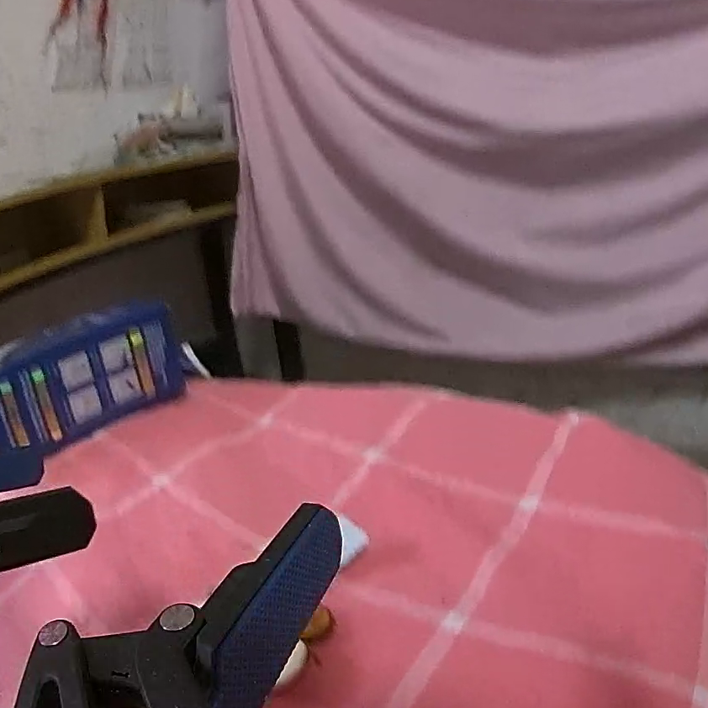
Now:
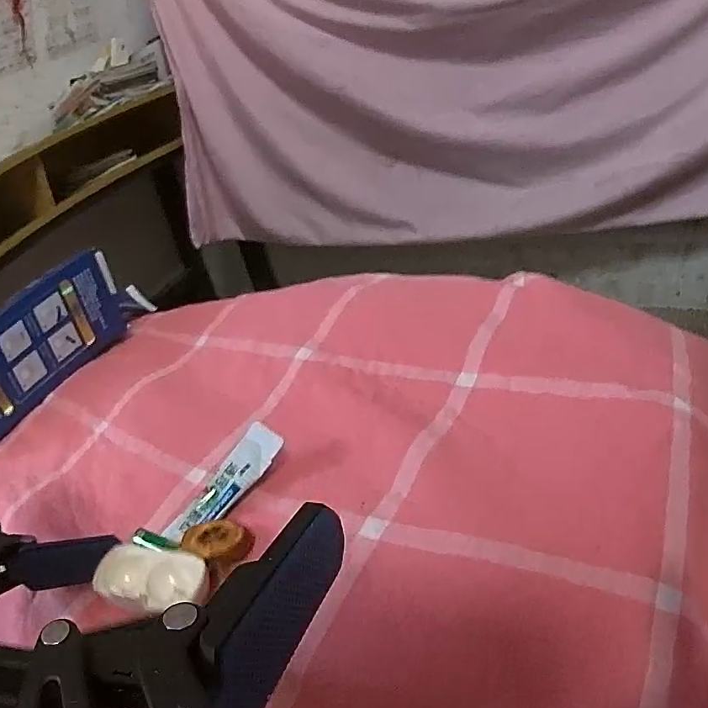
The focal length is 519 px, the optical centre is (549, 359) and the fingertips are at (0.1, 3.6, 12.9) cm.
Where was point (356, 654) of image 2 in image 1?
out of view
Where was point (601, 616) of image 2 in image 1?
[648, 707]
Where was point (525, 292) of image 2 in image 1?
[581, 430]
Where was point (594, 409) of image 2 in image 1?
[643, 540]
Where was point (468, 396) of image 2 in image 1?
[532, 517]
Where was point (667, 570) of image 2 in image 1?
[701, 676]
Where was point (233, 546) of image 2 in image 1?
[323, 629]
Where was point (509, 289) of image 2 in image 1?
[566, 426]
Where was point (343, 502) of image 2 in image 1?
[420, 594]
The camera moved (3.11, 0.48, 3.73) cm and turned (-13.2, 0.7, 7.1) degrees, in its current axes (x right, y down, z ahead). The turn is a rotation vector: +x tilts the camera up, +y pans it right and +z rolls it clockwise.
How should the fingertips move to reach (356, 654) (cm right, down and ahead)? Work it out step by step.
In image 1: out of view, so can't triangulate
Depth by eye ≈ 12.8 cm
Right of the camera ≈ -5.7 cm
Down from the camera ≈ 8.8 cm
From the fingertips = (right, down, depth) - fingertips = (-5.7, 8.8, 12.8) - (0.1, 3.6, 12.9) = (-5.8, 5.2, -0.1) cm
Between the fingers? no
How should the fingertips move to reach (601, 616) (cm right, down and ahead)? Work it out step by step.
In image 1: (648, 707)
Lens distortion: too large to triangulate
Depth by eye ≈ 14.1 cm
Right of the camera ≈ 1.6 cm
Down from the camera ≈ 7.7 cm
From the fingertips = (right, down, depth) - fingertips = (1.6, 7.7, 14.1) - (0.1, 3.6, 12.9) = (1.5, 4.1, 1.2) cm
Between the fingers? no
